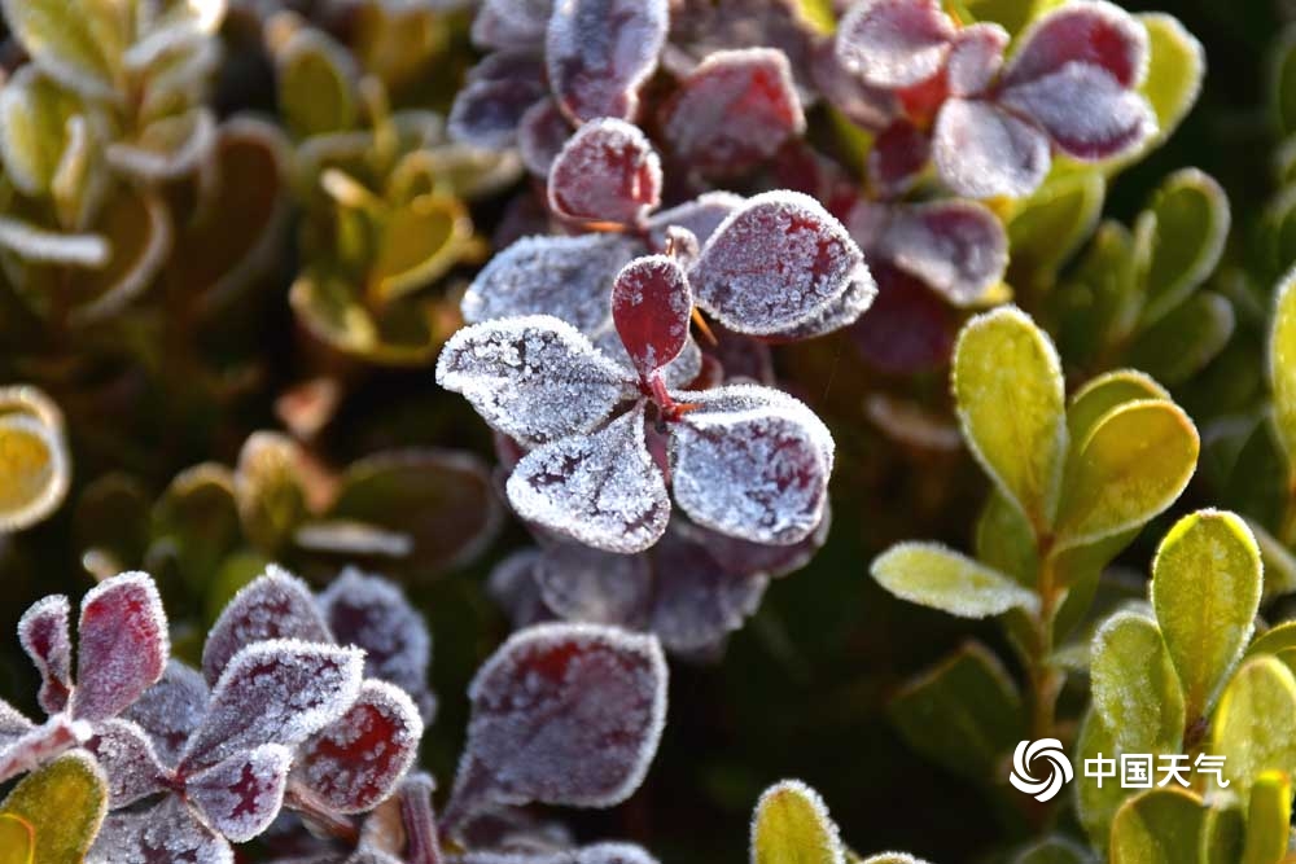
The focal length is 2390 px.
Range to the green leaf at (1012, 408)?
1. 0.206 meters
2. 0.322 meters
1
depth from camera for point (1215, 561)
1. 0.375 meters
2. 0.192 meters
2
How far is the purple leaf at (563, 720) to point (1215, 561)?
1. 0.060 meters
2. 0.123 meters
1
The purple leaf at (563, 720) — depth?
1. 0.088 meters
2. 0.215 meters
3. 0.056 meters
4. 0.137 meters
2
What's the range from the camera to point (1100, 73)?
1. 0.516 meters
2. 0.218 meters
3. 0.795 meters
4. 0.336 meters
2
